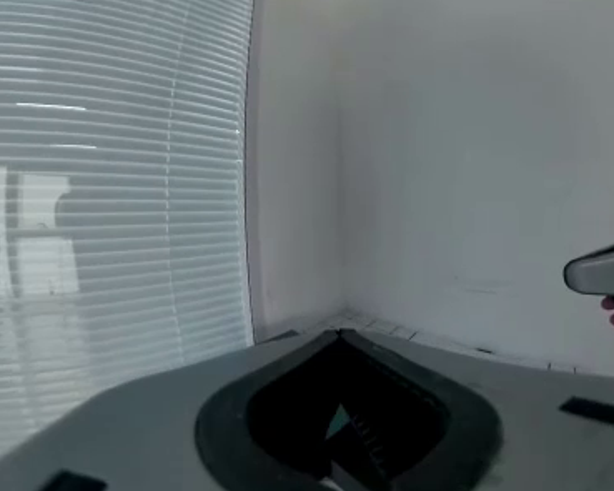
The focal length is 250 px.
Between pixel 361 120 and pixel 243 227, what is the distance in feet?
1.342

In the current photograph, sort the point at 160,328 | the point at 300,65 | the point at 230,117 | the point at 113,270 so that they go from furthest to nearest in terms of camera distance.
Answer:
the point at 300,65
the point at 230,117
the point at 160,328
the point at 113,270

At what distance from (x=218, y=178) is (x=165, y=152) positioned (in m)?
0.115

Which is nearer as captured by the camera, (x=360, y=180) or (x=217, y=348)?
(x=217, y=348)

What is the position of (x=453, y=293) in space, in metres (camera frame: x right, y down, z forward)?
(0.305, 0.109, 0.478)

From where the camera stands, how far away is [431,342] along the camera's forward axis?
1.649 feet

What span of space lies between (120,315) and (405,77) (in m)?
0.767

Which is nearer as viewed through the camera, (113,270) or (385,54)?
(113,270)

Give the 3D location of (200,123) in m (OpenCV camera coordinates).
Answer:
(-0.216, -0.235, 0.447)

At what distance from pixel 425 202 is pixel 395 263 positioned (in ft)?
0.541

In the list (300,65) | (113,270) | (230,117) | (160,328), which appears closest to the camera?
(113,270)

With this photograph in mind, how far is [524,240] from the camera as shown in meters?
0.359

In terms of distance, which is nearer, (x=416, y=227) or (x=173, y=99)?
(x=173, y=99)

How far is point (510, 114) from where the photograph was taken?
1.110 feet

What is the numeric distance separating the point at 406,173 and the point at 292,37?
0.464 m

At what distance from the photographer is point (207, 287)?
0.493 m

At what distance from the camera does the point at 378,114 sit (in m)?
0.557

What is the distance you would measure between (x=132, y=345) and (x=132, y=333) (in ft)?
0.072

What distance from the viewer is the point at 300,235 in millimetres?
595

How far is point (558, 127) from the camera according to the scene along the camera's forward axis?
0.279 meters

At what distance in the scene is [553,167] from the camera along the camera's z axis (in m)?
0.301

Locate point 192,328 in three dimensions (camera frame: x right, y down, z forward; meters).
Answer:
(-0.227, 0.167, 0.477)

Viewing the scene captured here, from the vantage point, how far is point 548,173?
31.0 cm
